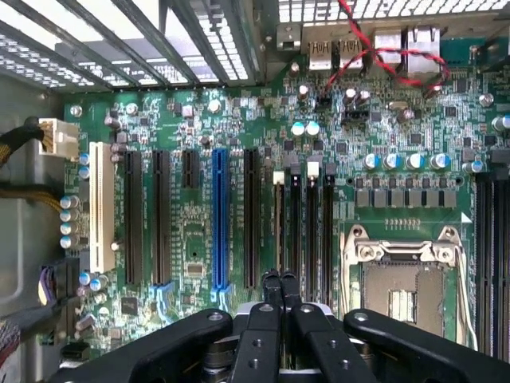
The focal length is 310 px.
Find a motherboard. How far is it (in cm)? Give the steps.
Pixel: (204, 189)
Opposite edges: (65, 202), (474, 192)
Size in pixels = √((474 − 65)² + (202 − 192)²) = 409 px
True size ≈ 26.8 cm
Depth = focal length × true size / size in pixels = 310 × 26.8 / 409 = 20.3 cm
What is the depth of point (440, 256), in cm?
18.9
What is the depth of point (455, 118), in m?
0.194
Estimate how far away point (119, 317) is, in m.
0.220
